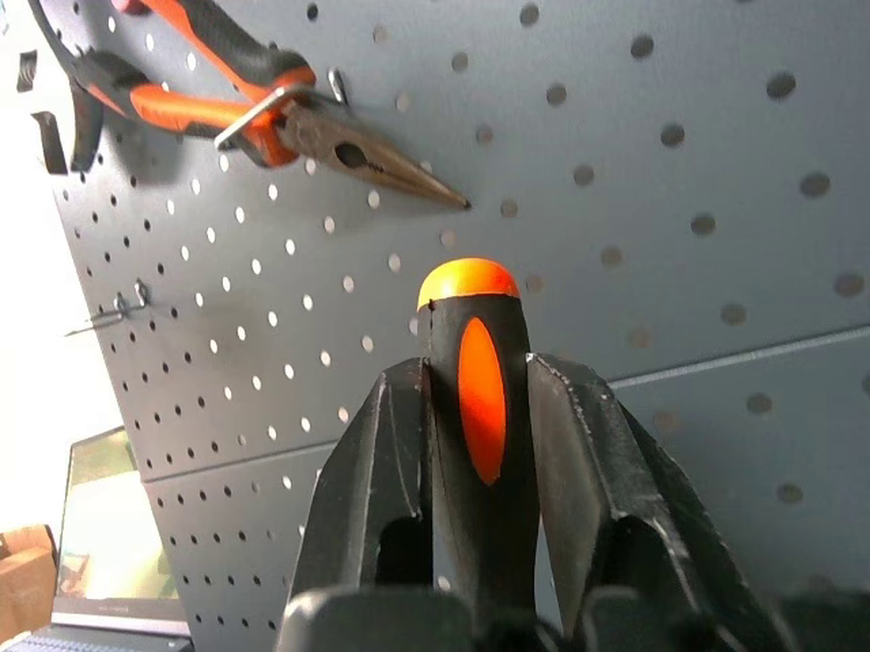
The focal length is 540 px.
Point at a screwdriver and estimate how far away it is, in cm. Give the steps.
Location: (473, 395)
Endpoints: (468, 258), (494, 612)
Size in the image = √((494 − 468)² + (612 − 258)²) = 355 px
Actual size ≈ 6.5 cm
Distance = focal length × actual size ÷ size in the image = 540 × 6.5 ÷ 355 = 9.9 cm
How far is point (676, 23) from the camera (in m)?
0.138
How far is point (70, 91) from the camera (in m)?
0.251
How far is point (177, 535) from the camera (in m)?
0.326
